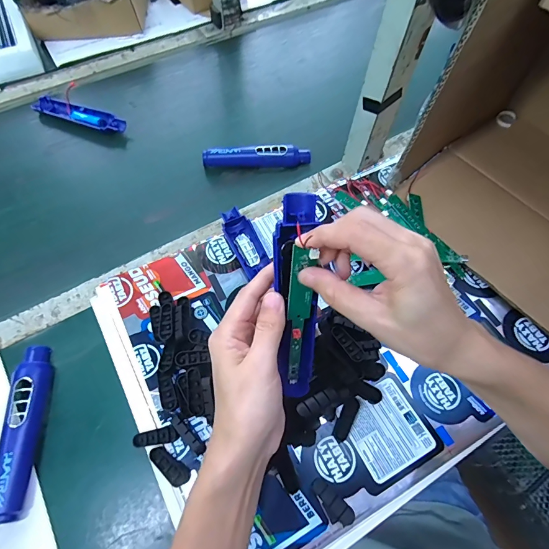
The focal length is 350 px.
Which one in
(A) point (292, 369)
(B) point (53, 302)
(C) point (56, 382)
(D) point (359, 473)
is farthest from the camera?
(B) point (53, 302)

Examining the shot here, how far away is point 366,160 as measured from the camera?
1.790ft

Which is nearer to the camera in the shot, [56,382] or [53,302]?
[56,382]

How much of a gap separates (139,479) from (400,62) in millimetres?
538

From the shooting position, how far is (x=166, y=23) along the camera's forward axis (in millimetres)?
732

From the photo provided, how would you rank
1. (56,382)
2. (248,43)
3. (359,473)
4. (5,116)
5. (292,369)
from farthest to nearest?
(248,43) → (5,116) → (56,382) → (359,473) → (292,369)

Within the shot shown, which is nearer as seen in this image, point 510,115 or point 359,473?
point 359,473

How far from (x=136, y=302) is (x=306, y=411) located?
24.6cm

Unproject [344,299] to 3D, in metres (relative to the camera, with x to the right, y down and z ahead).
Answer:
(0.049, 0.018, 0.249)

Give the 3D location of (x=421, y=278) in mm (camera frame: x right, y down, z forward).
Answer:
(92, 3, 223)

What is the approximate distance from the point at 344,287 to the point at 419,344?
0.06m

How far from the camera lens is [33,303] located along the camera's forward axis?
1.501 ft

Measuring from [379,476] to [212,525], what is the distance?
0.19m

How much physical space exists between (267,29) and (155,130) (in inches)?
14.41

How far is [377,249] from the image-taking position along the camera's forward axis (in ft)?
0.74

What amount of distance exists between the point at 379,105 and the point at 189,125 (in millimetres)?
354

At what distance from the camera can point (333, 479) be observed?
14.34 inches

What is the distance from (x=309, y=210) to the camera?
270 mm

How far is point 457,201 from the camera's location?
0.58 metres

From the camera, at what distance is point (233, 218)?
0.49m

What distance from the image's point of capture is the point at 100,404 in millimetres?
402

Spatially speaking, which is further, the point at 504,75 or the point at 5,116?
the point at 5,116

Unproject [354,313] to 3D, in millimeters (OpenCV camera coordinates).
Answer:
(56, 27, 247)
